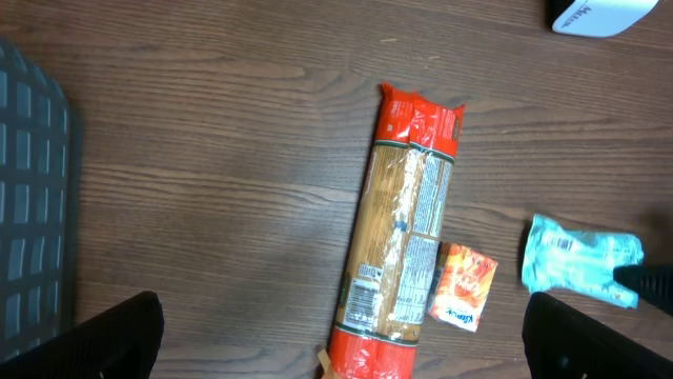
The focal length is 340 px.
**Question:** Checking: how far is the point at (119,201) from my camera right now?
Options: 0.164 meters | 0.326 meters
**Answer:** 0.326 meters

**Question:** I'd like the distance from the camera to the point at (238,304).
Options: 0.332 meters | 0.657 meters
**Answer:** 0.332 meters

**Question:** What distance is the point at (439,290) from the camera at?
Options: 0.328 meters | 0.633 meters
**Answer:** 0.328 meters

